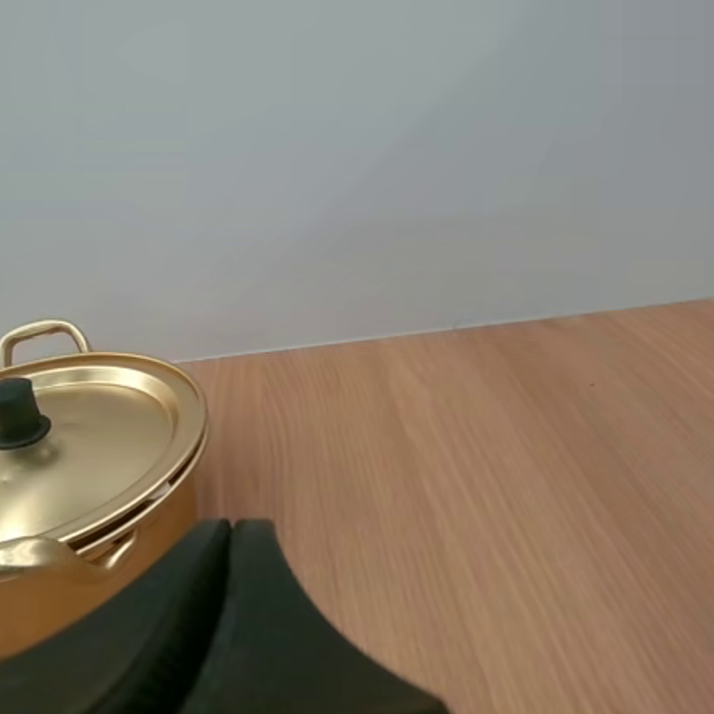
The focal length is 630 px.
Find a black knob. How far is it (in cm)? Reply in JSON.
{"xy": [8, 399], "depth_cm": 27.2}
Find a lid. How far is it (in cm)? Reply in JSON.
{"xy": [49, 448], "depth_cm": 27.9}
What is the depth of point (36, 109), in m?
0.40
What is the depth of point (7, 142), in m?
0.41
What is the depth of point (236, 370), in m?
0.48
